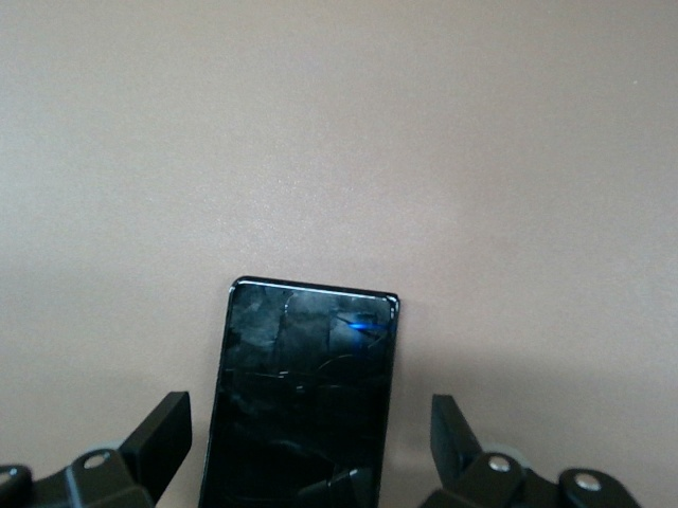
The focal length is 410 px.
<question>At what distance from the camera does the black flip phone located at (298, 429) appear? (in cm)</question>
<answer>16.4 centimetres.</answer>
<question>Relative to my fingertips, how far to the side is the black flip phone? (in cm)</question>
<answer>0.7 centimetres left.</answer>
